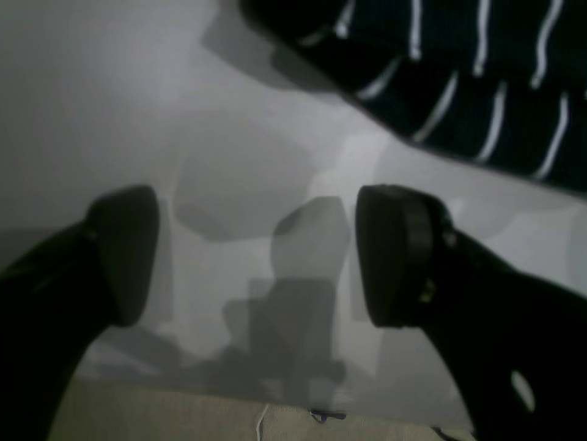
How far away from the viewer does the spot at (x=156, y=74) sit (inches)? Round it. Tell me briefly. 4 in, roughly.
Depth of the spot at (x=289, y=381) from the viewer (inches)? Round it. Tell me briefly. Approximately 5 in.
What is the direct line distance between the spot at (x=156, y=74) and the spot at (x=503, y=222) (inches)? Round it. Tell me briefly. Around 6 in.
